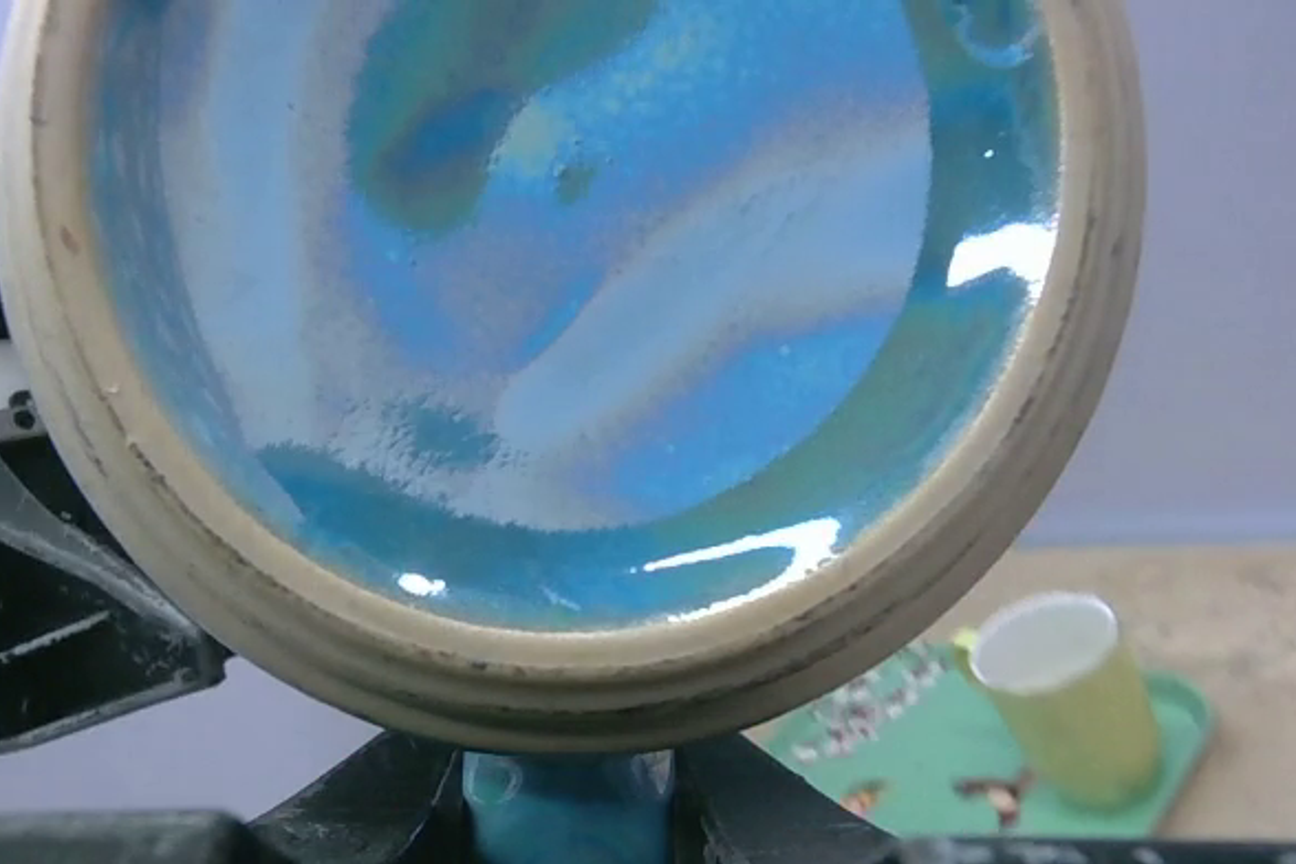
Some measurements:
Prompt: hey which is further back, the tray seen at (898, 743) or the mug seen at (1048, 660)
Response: Looks like the tray.

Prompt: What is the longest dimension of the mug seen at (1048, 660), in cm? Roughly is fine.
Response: That's around 13 centimetres.

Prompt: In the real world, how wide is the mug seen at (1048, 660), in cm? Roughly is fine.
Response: Looks like 8 centimetres.

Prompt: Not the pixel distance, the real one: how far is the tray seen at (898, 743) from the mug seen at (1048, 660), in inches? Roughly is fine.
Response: Straight line: 7 inches.

